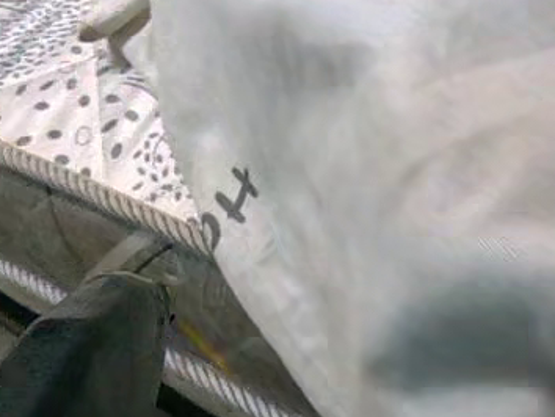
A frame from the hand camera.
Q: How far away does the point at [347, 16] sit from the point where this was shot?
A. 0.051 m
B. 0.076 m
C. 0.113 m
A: C. 0.113 m
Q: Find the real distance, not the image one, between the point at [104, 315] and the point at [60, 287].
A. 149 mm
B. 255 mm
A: B. 255 mm
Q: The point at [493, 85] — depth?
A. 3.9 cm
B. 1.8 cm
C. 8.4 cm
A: C. 8.4 cm
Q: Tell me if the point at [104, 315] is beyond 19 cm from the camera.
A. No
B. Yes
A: A. No
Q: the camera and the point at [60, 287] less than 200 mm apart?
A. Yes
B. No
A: B. No
